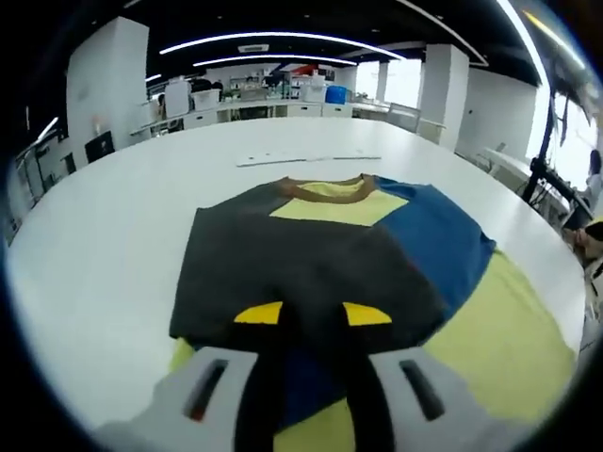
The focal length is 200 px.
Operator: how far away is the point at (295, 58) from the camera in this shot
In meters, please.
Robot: 5.156 meters
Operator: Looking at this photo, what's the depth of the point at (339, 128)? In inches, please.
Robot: 25.3 inches
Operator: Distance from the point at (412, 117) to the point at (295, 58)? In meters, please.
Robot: 5.565 meters
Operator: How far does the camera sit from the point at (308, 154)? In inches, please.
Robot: 15.1 inches
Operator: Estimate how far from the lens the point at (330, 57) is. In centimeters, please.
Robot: 533.1 centimeters
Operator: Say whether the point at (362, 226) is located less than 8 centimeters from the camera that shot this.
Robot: no
